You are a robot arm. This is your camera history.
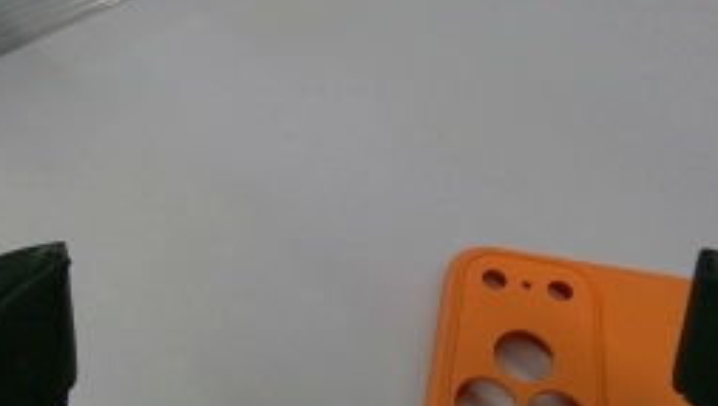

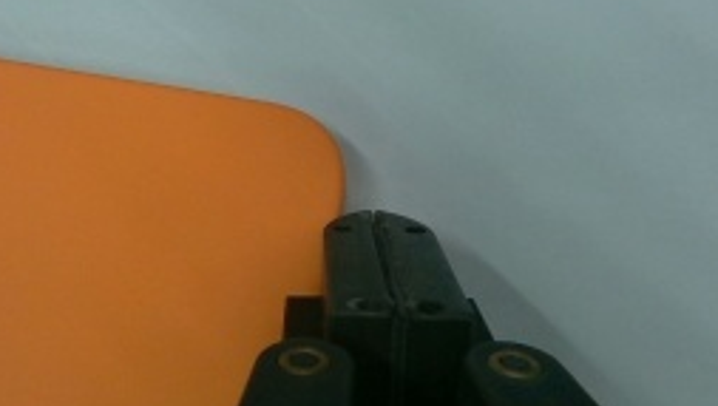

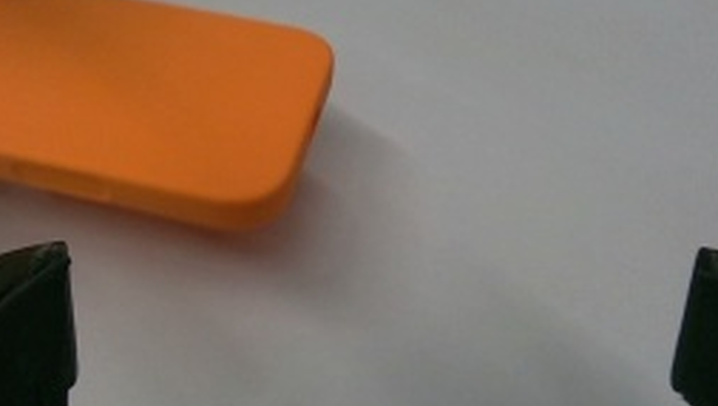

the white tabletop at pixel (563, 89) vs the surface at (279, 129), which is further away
white tabletop at pixel (563, 89)
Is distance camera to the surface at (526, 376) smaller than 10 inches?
Yes
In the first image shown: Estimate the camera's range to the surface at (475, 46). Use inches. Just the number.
12.3
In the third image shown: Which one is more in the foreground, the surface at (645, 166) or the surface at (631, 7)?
surface at (645, 166)
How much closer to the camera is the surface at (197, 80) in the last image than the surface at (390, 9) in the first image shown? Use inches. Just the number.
6.7
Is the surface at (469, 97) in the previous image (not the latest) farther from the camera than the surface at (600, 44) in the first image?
No
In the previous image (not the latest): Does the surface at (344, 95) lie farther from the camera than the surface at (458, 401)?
Yes
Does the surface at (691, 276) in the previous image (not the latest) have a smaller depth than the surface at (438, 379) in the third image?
Yes
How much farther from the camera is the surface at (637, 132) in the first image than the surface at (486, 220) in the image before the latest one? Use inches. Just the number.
5.8
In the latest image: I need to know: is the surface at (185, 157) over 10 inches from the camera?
No
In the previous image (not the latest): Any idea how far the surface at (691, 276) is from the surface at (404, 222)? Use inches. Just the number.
2.4
